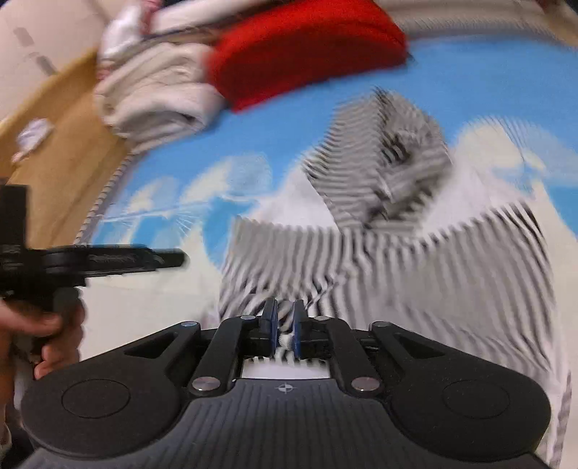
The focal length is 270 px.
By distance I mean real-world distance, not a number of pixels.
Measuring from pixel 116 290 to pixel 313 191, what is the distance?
486 mm

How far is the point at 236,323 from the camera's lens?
92 millimetres

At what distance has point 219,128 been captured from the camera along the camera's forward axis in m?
0.775

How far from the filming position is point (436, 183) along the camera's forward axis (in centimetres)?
31.2

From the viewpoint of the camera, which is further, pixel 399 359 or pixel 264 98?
pixel 264 98

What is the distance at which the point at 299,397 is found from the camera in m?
0.053

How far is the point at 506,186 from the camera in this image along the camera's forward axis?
27.7 cm

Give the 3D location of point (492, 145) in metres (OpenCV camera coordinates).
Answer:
(0.331, -0.158, 0.324)

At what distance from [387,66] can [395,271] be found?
0.591 metres

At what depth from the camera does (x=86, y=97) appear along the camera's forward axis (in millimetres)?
834

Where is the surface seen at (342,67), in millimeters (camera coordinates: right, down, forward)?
(149, -469, 607)

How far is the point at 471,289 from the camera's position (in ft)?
0.779

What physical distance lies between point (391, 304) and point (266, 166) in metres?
0.375

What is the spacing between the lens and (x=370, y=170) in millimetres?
379

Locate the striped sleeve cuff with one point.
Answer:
[284, 318]

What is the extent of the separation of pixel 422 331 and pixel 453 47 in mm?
827

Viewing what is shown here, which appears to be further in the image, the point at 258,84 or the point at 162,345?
the point at 258,84

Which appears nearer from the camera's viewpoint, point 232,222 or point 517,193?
point 517,193
